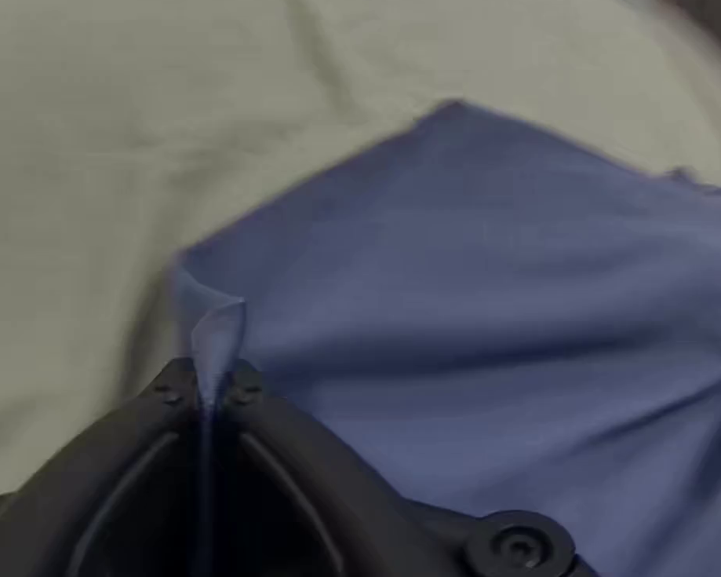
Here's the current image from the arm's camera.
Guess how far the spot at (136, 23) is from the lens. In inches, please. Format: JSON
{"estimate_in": 8.9}
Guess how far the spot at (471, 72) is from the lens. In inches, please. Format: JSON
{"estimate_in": 11.0}
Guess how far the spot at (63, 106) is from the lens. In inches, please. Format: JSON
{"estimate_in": 6.7}
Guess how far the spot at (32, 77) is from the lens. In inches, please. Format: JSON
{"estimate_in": 6.9}
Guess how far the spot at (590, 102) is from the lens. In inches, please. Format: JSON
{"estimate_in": 12.2}
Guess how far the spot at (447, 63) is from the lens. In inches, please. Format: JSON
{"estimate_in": 11.0}
